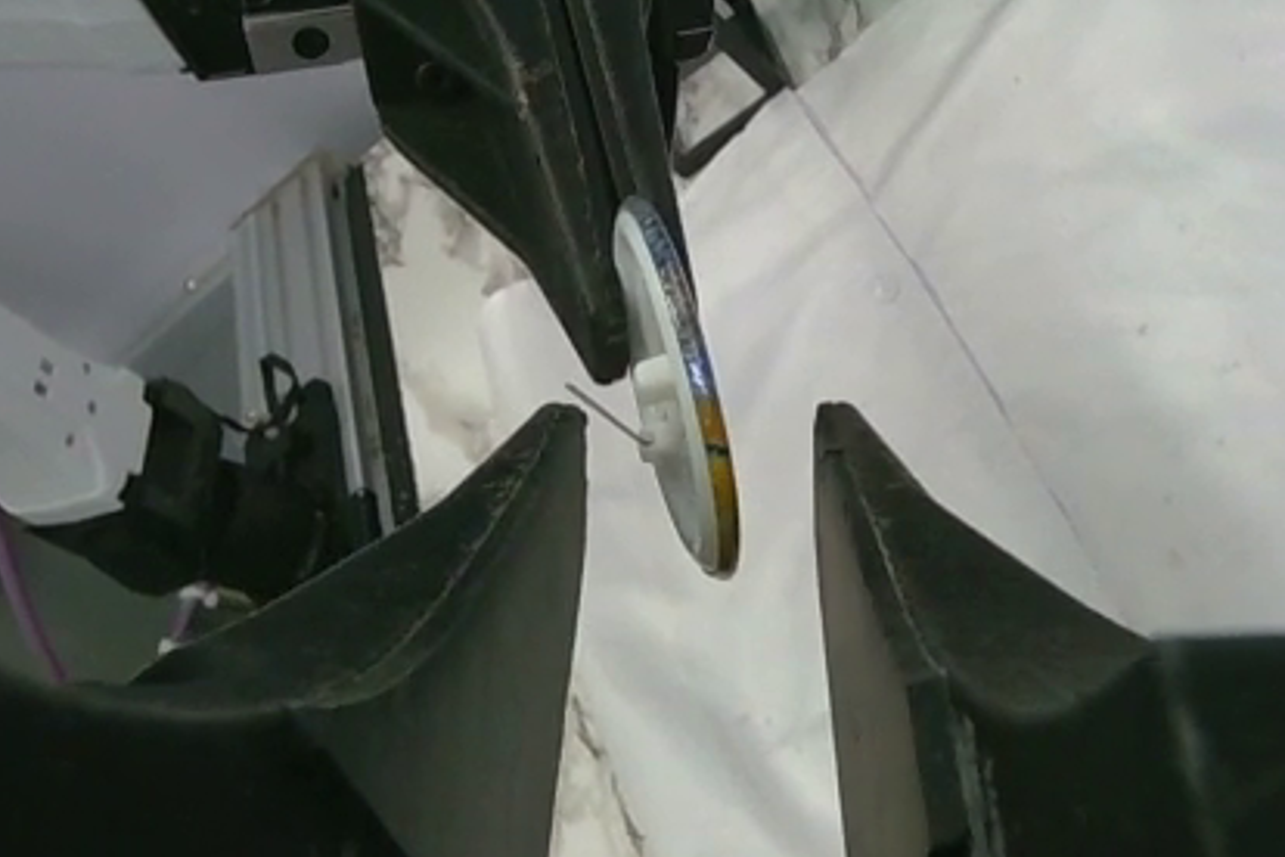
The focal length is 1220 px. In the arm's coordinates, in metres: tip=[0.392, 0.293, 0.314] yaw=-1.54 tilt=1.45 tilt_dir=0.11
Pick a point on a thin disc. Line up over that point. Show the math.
Thin disc: pixel (687, 448)
Spot straight below the gripper: (697, 431)
Gap right in the image ~ 0.009 m
Gap up in the image ~ -0.009 m
Image right, in the arm's axes = (cos(yaw), sin(yaw)) = (cos(-1.54), sin(-1.54)) = (0.031, -1.000)
Image up, in the arm's axes = (-sin(yaw), cos(yaw)) = (1.000, 0.031)
Move = gap right * image right + gap up * image up = 0.009 * (0.031, -1.000) + (-0.009) * (1.000, 0.031) = (-0.009, -0.009) m
Target = tip + move = (0.392, 0.293) + (-0.009, -0.009) = (0.383, 0.284) m
Distance to move = sqrt((-0.009)**2 + (-0.009)**2) = 0.013 m
Lined up before the move (within 0.02 m)? 0.013 < 0.02, so yes
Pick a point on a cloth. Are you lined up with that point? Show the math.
Cloth: pixel (1224, 246)
Spot straight below the gripper: (697, 431)
Gap right in the image ~ 0.027 m
Gap up in the image ~ 0.171 m
Image right, in the arm's axes = (cos(yaw), sin(yaw)) = (cos(-1.54), sin(-1.54)) = (0.031, -1.000)
Image up, in the arm's axes = (-sin(yaw), cos(yaw)) = (1.000, 0.031)
Move = gap right * image right + gap up * image up = 0.027 * (0.031, -1.000) + 0.171 * (1.000, 0.031) = (0.172, -0.022) m
Target = tip + move = (0.392, 0.293) + (0.172, -0.022) = (0.564, 0.271) m
Distance to move = sqrt(0.172**2 + (-0.022)**2) = 0.173 m
Lined up (within 0.02 m)? 0.173 >= 0.02, so no
